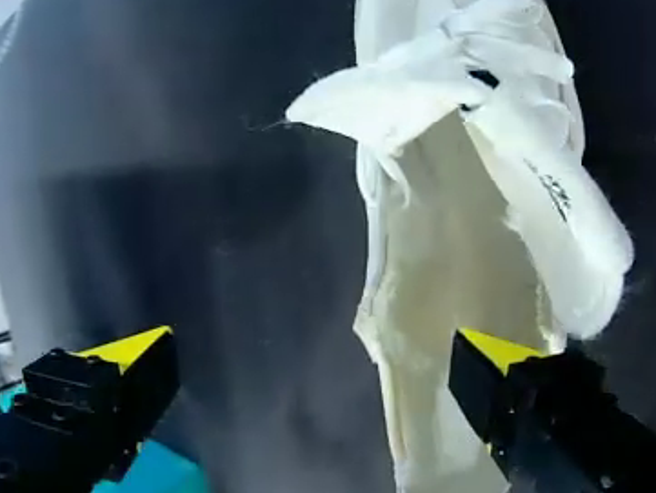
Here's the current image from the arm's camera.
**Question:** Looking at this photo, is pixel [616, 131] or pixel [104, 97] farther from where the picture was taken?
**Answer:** Of pixel [616, 131] and pixel [104, 97], the more remote from the camera is pixel [104, 97].

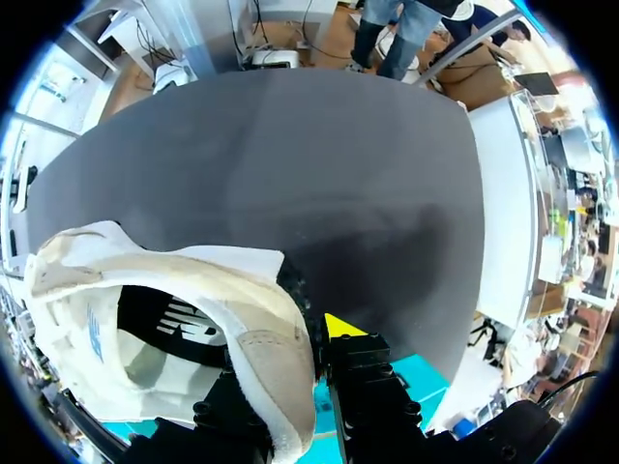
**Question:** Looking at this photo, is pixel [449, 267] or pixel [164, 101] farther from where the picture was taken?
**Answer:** Of pixel [449, 267] and pixel [164, 101], the more remote from the camera is pixel [449, 267].

